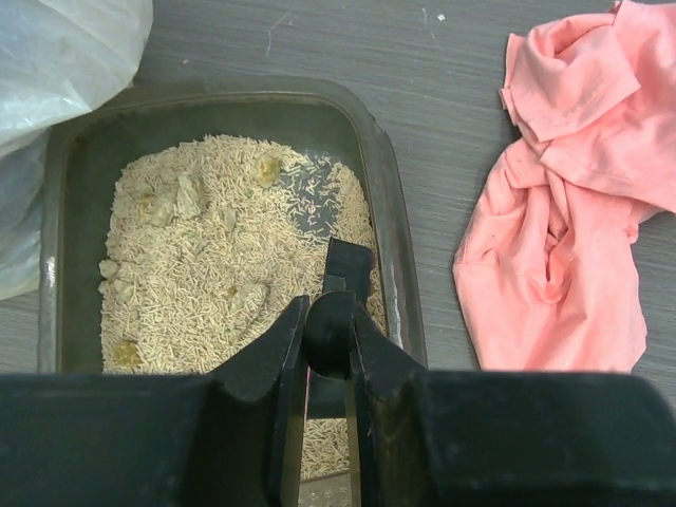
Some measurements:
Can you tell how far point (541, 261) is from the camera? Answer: 339 millimeters
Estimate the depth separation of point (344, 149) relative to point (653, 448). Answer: 334 millimeters
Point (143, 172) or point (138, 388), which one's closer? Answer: Point (138, 388)
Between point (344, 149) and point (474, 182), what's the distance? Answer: 125 millimeters
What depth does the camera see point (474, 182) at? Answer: 384 millimeters
